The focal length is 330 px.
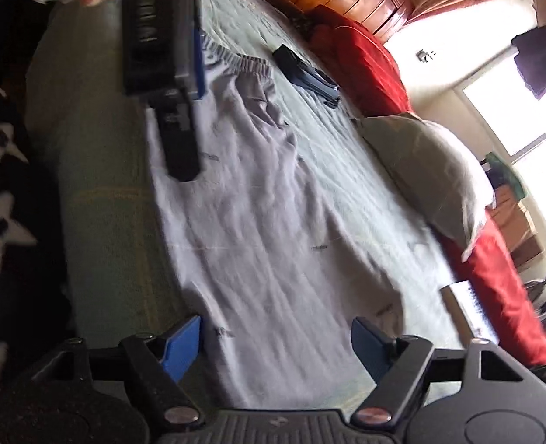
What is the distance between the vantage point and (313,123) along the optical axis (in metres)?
0.51

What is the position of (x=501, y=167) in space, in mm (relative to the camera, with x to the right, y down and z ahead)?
(1379, -357, 1603)

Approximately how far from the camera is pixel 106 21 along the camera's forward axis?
0.835 feet

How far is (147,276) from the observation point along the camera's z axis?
6.45 inches

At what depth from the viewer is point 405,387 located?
0.06 meters

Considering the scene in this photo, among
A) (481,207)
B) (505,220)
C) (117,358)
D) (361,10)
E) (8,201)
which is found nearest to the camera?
(117,358)

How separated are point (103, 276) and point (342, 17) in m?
1.25

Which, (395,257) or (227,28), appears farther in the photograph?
(227,28)

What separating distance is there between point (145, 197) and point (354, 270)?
178mm

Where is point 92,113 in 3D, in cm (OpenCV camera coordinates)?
(-13.1, -8.1, 20.2)

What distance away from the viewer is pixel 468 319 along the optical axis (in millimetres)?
523

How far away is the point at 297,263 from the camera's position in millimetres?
242

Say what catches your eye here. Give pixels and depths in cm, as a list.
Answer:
- shorts (271, 225): 24.2 cm

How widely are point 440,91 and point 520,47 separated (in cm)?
109.1

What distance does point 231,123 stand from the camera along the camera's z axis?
0.26 meters

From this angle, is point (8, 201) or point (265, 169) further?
point (265, 169)

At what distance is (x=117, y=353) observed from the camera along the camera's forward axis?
8.4 centimetres

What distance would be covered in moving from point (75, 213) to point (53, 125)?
0.10 metres
